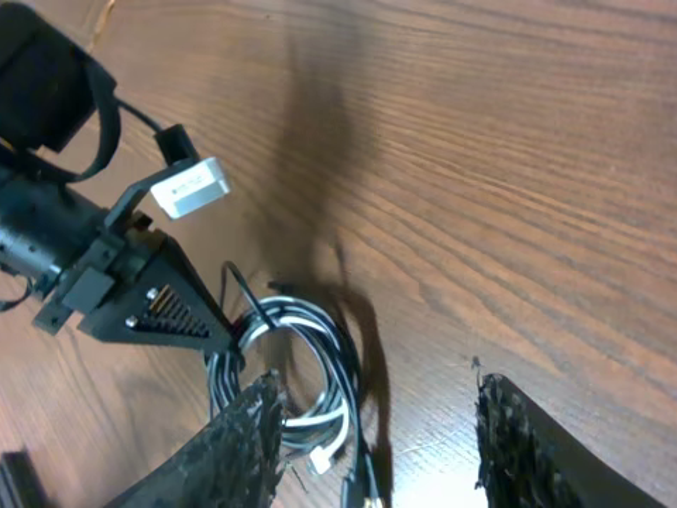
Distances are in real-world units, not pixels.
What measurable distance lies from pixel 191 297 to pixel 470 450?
19.2 cm

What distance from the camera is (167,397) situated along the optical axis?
43.8 cm

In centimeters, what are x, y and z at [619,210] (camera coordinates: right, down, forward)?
(15.4, -2.4, 24.0)

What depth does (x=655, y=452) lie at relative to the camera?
0.673 feet

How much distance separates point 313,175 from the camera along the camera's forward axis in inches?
15.43

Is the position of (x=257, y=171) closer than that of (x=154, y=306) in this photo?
No

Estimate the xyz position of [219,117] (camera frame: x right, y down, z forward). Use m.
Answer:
(-0.128, -0.147, 0.504)

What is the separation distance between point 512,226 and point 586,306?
0.210 feet

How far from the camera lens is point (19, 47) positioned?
25.2 centimetres

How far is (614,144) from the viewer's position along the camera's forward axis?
249 millimetres

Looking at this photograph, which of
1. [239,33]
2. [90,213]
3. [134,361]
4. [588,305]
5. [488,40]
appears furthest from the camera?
[239,33]

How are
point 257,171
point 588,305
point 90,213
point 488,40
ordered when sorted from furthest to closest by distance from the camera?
point 257,171, point 488,40, point 90,213, point 588,305

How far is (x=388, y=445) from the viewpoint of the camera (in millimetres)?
290

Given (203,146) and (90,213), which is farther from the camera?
(203,146)

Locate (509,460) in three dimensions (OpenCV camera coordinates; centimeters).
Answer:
(2.7, 3.2, 7.0)

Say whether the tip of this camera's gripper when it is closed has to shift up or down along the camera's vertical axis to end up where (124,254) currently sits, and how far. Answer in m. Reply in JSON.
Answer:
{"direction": "up", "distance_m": 0.034}

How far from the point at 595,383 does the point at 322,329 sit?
0.17 m

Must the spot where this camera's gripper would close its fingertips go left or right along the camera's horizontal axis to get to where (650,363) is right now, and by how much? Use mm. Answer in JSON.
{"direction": "right", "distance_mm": 148}

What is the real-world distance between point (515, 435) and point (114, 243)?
24.8 cm

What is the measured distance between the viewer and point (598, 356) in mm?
229

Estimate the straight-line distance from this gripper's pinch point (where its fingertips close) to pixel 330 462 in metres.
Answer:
0.24

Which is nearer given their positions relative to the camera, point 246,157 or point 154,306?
point 154,306

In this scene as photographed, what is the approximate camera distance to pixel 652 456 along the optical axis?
20.5 cm

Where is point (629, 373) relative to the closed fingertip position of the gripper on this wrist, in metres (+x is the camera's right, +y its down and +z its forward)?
(0.140, 0.026, 0.124)

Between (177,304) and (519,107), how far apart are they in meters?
0.25

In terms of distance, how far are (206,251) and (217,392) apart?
15.5 cm

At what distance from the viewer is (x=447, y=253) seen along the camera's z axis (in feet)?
0.97
